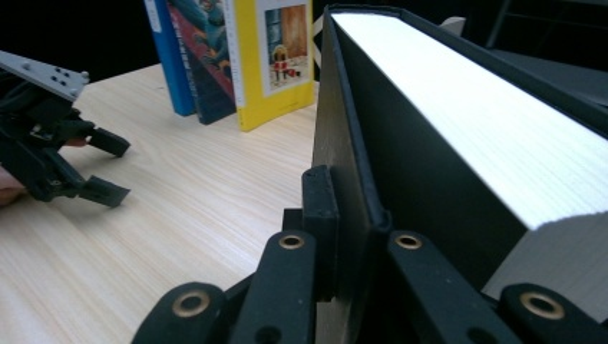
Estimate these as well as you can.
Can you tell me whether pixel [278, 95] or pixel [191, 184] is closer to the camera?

pixel [191, 184]

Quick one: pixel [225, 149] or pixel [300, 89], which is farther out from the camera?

pixel [300, 89]

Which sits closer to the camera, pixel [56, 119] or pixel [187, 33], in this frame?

pixel [56, 119]

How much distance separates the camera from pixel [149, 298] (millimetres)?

248

